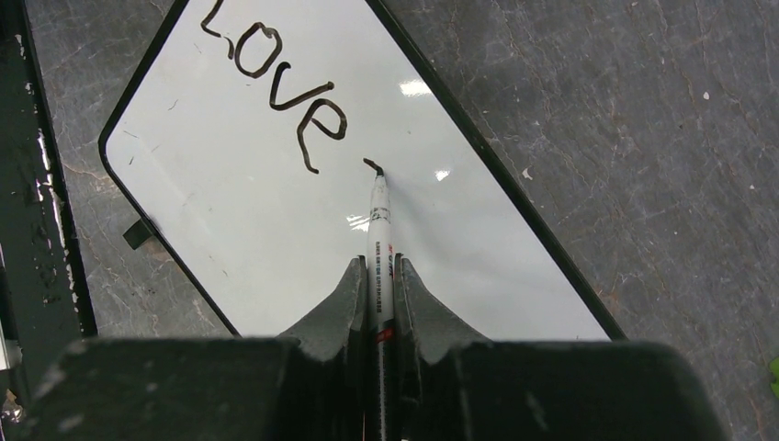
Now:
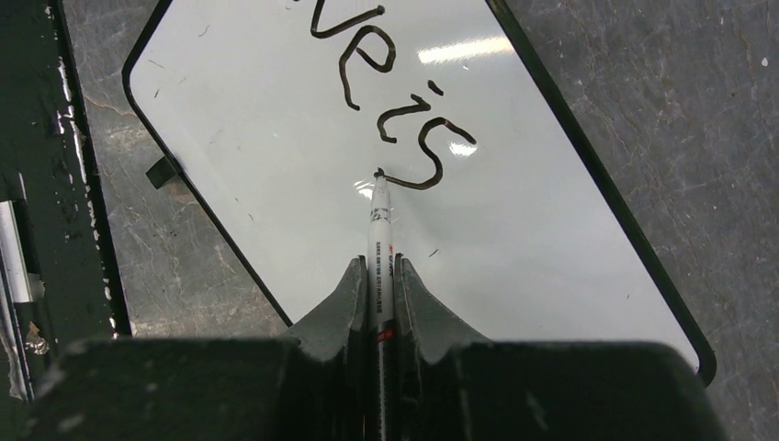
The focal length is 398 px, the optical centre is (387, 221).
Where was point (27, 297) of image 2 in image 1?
[4, 364]
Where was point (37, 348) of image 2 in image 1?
[14, 416]
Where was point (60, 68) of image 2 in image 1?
[39, 139]
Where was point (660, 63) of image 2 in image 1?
[610, 102]
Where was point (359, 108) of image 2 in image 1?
[318, 172]
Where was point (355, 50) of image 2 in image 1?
[311, 120]
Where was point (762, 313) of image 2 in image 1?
[731, 332]
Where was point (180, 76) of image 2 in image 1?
[153, 145]
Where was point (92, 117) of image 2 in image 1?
[70, 183]
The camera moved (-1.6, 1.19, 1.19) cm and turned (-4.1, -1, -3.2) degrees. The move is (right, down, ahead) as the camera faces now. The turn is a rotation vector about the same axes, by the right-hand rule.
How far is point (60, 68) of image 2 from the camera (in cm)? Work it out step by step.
In image 1: (39, 139)
Lens distortion: small
With the camera's turn undone = (39, 139) rotated by (4.1, 1, 3.2) degrees = (50, 91)
Parallax in y = 91 - 68 = 23 px
Pixels from centre = 91 - 221 = -130 px
Depth = (focal length · move down - pixels from centre · move ahead) / parallax = (398 · 1.19 - (-130) · 1.19) / 23 = (473.62 - (-154.7)) / 23 = 628.32 / 23 = 27.3 cm
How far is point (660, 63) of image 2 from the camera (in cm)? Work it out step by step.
In image 1: (610, 102)
Lens distortion: small
With the camera's turn undone = (610, 102) rotated by (4.1, 1, 3.2) degrees = (632, 82)
Parallax in x = 632 - 660 = -28 px
Pixels from centre = 632 - 387 = 245 px
Depth = (focal length · move right - pixels from centre · move ahead) / parallax = (398 · (-1.6) - 245 · 1.19) / (-28) = (-636.8 - 291.55) / (-28) = -928.35 / (-28) = 33.2 cm
